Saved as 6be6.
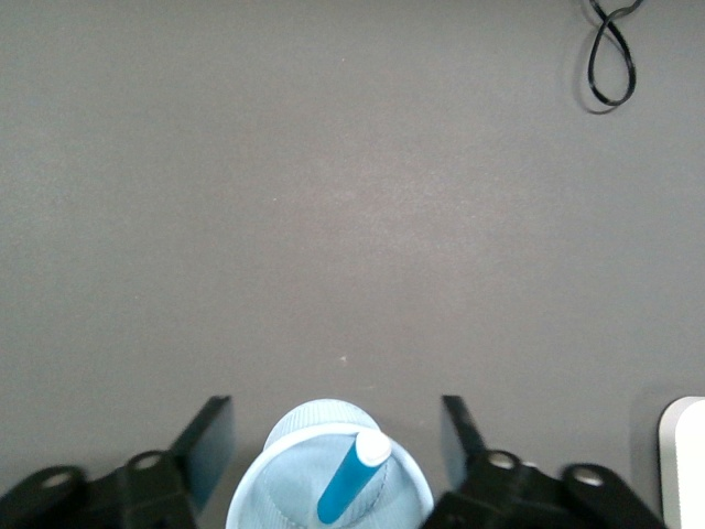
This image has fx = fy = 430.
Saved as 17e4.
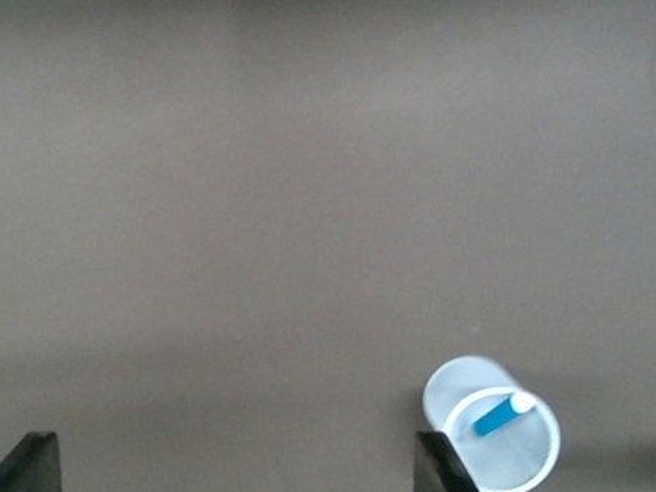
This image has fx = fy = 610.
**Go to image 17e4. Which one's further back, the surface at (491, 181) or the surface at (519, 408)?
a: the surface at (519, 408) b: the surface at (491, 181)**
b: the surface at (491, 181)

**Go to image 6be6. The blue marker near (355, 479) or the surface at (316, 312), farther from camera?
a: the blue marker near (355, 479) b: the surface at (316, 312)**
b: the surface at (316, 312)

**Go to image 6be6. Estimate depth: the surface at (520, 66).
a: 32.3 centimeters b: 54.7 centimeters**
a: 32.3 centimeters

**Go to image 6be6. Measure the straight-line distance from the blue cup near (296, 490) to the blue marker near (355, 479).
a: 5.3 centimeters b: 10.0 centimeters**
a: 5.3 centimeters

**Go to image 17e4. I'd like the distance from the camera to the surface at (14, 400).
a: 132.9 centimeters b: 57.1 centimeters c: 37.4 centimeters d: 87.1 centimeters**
b: 57.1 centimeters

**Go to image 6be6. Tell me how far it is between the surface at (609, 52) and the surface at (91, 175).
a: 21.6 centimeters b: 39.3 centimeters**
b: 39.3 centimeters

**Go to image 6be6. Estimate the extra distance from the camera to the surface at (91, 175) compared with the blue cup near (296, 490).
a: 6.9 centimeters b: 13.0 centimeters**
a: 6.9 centimeters

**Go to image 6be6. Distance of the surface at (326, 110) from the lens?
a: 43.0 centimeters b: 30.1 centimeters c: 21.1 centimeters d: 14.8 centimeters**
b: 30.1 centimeters

